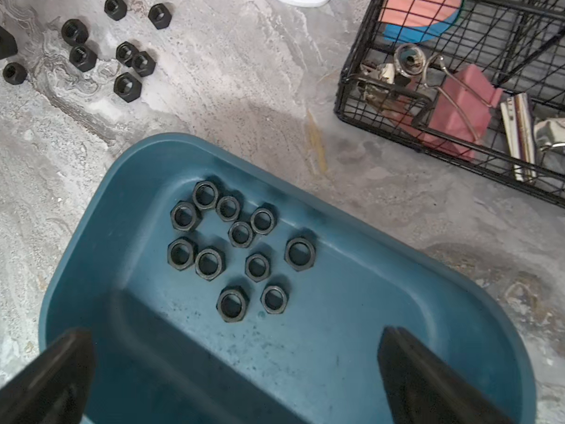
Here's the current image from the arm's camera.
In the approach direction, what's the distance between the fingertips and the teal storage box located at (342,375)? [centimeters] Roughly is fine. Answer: 7 cm
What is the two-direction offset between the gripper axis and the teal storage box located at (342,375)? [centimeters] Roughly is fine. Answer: 7 cm to the right, 12 cm down
